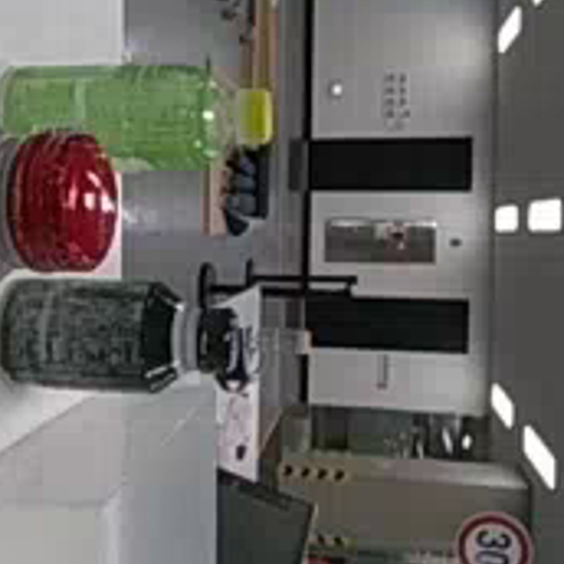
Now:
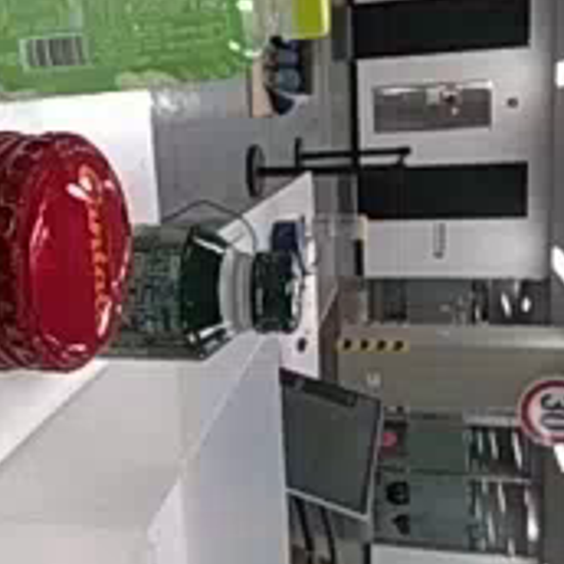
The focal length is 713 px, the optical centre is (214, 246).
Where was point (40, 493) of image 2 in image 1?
[11, 487]
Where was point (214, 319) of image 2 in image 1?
[166, 356]
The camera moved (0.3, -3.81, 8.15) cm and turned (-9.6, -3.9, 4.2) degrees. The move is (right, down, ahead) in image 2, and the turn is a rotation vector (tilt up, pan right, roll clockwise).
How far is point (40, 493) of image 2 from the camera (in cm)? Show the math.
Same point in image 1: (11, 487)
Lens distortion: small
Corrected for the turn = (11, 487) rotated by (9.6, 3.9, -4.2) degrees = (83, 369)
Disparity in y = 369 − 493 = -124 px
Pixels from centre = 369 − 246 = 123 px
Depth = (focal length × move down − pixels from centre × move ahead) ÷ disparity = (713 × (-3.81) − 123 × 8.15) ÷ (-124) = (-2716.53 − 1002.45) ÷ (-124) = -3718.98 ÷ (-124) = 30.0 cm
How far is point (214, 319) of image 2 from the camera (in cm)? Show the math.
Same point in image 1: (166, 356)
Lens distortion: small
Corrected for the turn = (166, 356) rotated by (9.6, 3.9, -4.2) degrees = (219, 237)
Disparity in y = 237 − 319 = -82 px
Pixels from centre = 237 − 246 = -9 px
Depth = (focal length × move down − pixels from centre × move ahead) ÷ disparity = (713 × (-3.81) − (-9) × 8.15) ÷ (-82) = (-2716.53 − (-73.35)) ÷ (-82) = -2643.18 ÷ (-82) = 32.2 cm
